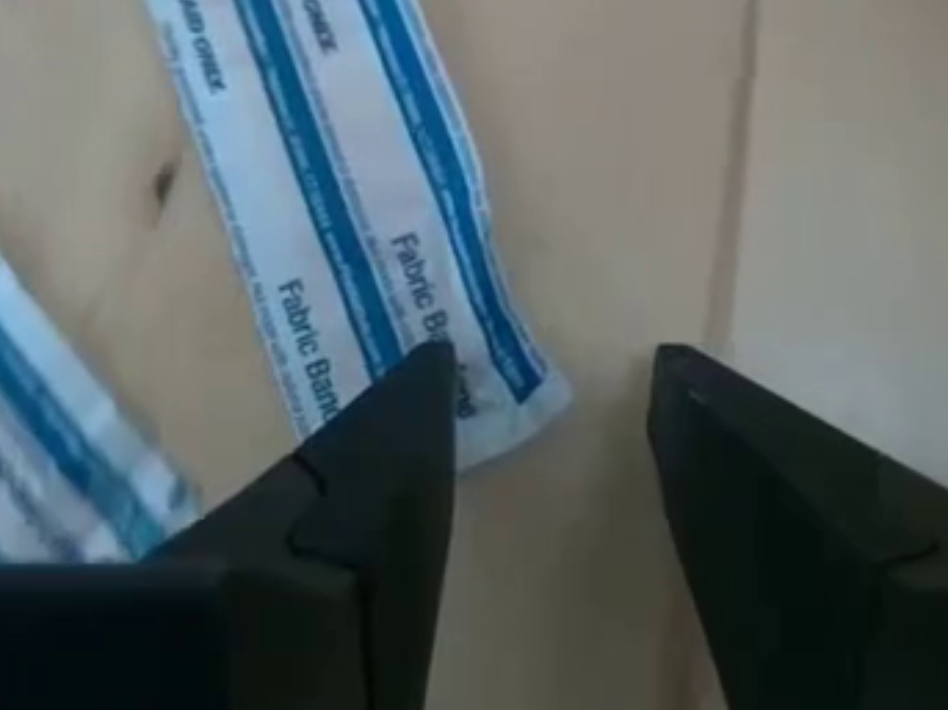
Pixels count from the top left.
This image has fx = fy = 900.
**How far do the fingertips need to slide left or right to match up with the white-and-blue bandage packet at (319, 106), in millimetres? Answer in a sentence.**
Laterally, the white-and-blue bandage packet at (319, 106) lies away from the gripper tips by 28 mm to the left.

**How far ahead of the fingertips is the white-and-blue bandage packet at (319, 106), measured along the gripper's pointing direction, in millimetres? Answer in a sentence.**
The fingertips would come level with the white-and-blue bandage packet at (319, 106) after a forward move of 8 mm.

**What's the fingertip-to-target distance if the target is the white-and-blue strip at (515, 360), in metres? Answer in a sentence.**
Right now, the white-and-blue strip at (515, 360) is 0.014 m from the gripper tips.

